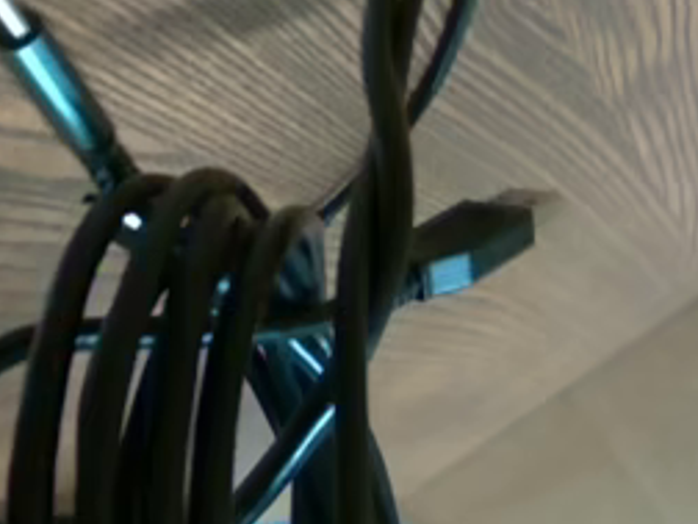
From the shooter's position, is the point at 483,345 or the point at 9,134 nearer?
the point at 9,134

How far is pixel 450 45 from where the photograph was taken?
25.8 centimetres

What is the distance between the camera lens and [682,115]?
1.387 feet

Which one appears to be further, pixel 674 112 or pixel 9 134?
pixel 674 112

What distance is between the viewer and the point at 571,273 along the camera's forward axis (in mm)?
539

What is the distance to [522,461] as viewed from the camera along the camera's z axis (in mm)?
874

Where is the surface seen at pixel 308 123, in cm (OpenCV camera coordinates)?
(-1.2, -3.8, 25.5)

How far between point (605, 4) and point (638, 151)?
0.142 meters

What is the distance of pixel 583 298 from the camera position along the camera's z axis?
60.9 centimetres

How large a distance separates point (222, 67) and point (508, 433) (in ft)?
2.367

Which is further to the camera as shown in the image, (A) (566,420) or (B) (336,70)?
(A) (566,420)

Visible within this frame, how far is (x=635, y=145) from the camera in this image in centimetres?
42.0

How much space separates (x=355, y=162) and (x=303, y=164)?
0.078 feet

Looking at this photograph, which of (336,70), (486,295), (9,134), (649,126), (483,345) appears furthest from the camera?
(483,345)

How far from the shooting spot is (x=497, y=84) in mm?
299

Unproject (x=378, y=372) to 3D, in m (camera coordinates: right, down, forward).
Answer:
(0.014, 0.060, 0.496)

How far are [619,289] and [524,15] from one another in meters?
0.397

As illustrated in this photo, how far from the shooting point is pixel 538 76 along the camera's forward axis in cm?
31.2

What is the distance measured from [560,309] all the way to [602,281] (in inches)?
1.21

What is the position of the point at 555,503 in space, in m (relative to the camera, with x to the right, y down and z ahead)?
(0.187, 0.223, 0.859)

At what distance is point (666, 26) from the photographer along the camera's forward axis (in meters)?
0.336

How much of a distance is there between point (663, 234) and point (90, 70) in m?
0.459

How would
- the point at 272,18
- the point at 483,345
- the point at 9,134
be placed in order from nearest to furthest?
1. the point at 9,134
2. the point at 272,18
3. the point at 483,345
